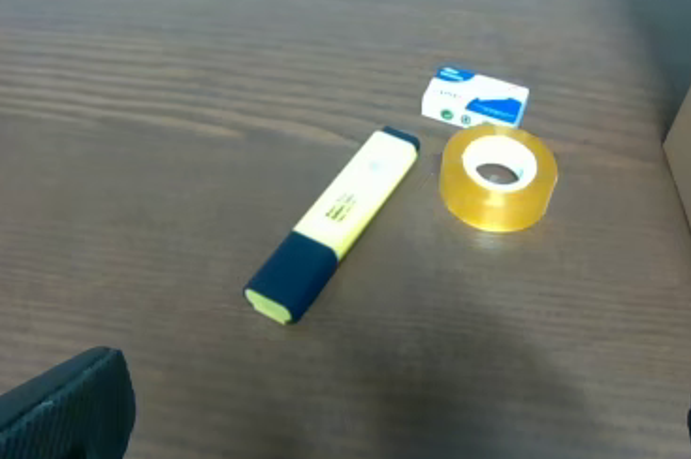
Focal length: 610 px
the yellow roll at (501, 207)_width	0.05 metres
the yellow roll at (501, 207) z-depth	0.28 metres
